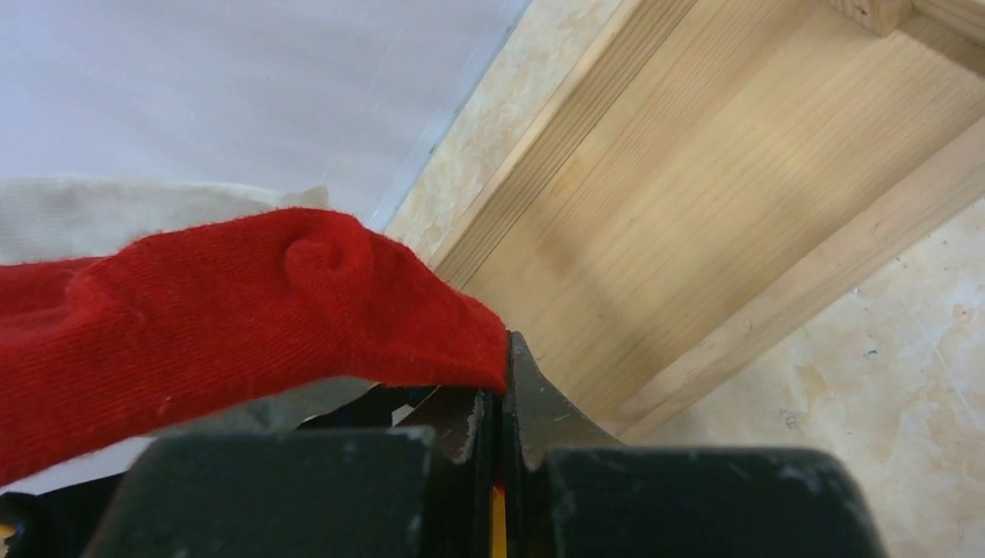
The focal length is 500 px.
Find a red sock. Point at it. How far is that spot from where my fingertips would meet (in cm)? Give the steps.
Where the fingertips would meet: at (500, 344), depth ≈ 14.9 cm
Red sock: at (247, 307), depth ≈ 8.5 cm
Ahead = object depth - fingertip depth = 8.5 - 14.9 = -6.4 cm
Right of the fingertips ≈ -4.3 cm
Down from the fingertips ≈ -1.4 cm
Distance = √(ahead² + right² + down²) = √((-6.4)² + (-4.3)² + (-1.4)²) = 7.8 cm
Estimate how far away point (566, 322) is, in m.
0.419
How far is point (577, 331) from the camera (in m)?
0.410
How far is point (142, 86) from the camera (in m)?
0.456
